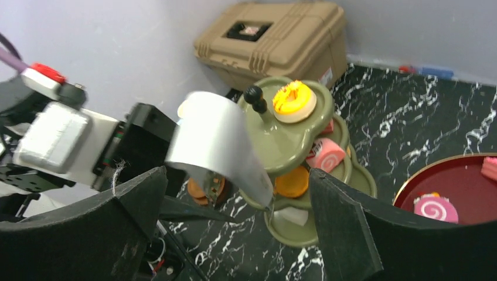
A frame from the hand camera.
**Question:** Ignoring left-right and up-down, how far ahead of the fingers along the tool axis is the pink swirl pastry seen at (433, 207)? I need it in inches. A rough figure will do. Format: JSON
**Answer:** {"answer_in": 4}

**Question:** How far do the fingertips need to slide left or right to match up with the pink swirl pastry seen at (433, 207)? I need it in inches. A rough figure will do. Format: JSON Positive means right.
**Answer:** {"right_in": 13}

